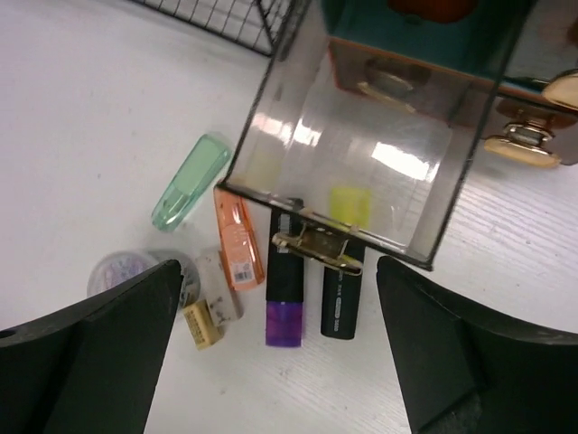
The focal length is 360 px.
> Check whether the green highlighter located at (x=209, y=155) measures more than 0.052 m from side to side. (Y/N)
N.
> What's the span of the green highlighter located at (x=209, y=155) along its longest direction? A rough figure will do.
0.08 m.
